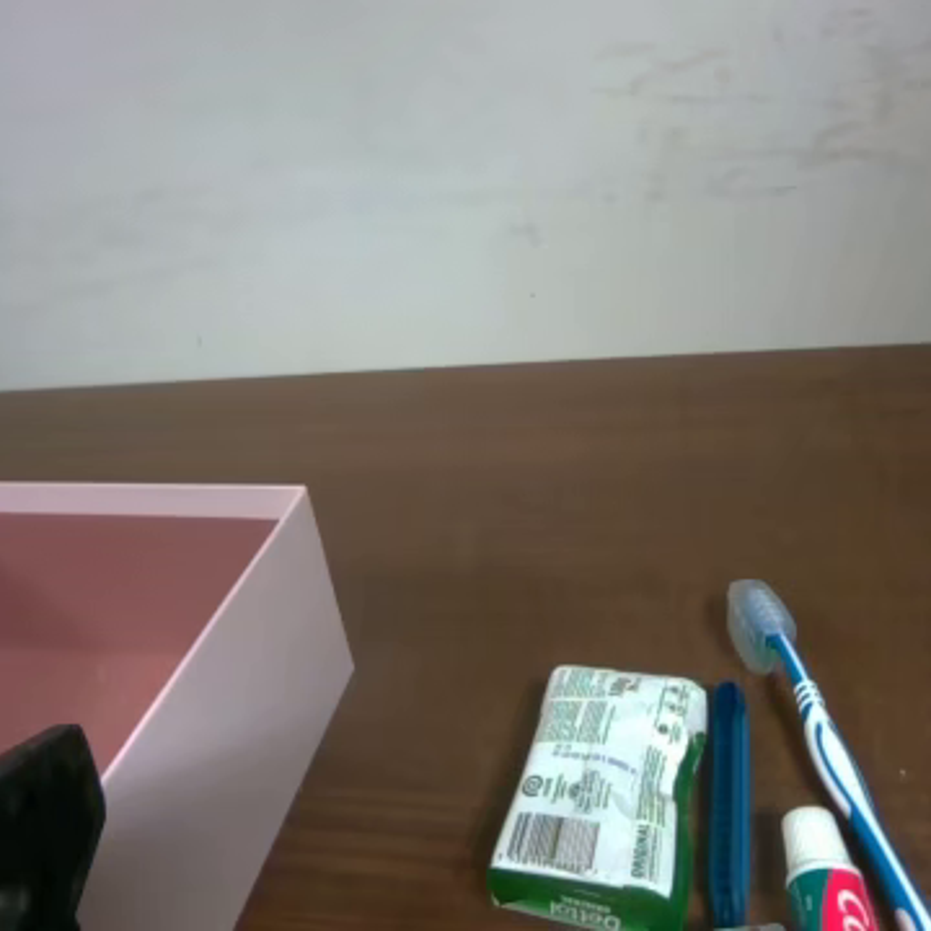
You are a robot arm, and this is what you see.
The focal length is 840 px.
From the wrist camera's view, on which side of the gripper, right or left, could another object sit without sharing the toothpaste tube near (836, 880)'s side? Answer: Left.
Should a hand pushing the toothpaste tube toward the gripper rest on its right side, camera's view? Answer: Yes.
